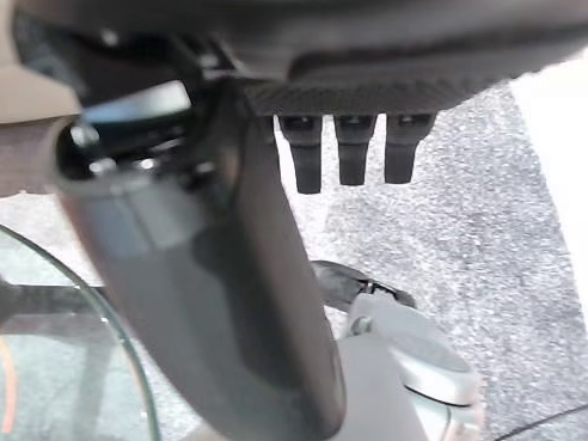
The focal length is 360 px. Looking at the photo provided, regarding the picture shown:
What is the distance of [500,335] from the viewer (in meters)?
0.518

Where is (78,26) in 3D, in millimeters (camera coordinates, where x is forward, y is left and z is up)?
(50, 29, 26)

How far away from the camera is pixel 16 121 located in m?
0.580

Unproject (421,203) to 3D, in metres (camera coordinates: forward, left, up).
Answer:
(0.583, -0.212, 0.029)

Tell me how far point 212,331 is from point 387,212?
21.79 inches

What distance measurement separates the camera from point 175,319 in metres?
0.063

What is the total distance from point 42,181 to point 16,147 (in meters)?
0.082

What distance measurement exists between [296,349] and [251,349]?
11 mm

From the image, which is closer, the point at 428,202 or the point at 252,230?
the point at 252,230

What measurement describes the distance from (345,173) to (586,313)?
22.17 inches

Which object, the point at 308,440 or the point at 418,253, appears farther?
the point at 418,253

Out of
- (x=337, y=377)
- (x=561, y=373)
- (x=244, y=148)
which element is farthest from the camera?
(x=561, y=373)

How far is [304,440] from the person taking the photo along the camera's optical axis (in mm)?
95

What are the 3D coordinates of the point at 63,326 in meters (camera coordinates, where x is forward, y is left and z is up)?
(0.295, 0.178, -0.082)

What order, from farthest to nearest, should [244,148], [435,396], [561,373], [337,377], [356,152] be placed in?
[561,373] → [435,396] → [356,152] → [337,377] → [244,148]

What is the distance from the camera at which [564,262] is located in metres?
0.526

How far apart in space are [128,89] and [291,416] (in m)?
0.075

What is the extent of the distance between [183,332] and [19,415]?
12.22 inches

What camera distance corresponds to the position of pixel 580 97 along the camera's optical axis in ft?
1.898

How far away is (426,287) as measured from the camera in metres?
0.553

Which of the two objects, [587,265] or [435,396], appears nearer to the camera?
[435,396]

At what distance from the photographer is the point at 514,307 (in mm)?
524

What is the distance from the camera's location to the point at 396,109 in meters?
0.076
